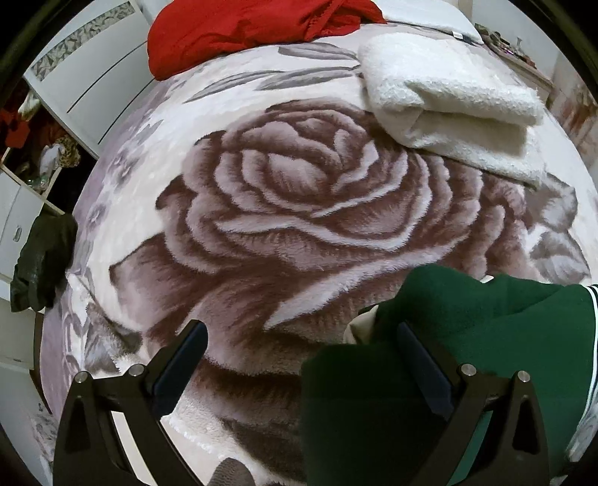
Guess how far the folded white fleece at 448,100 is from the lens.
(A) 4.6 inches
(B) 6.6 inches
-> B
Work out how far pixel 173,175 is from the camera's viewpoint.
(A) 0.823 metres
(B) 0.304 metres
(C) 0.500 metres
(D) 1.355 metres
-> B
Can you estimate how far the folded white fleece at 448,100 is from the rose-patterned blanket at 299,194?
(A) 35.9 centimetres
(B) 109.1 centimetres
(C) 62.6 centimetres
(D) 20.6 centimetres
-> D
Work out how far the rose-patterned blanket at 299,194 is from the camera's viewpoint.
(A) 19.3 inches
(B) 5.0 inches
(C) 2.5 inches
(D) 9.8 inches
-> D
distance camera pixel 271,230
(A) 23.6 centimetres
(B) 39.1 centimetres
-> A
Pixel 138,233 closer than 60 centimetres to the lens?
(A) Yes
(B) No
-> A
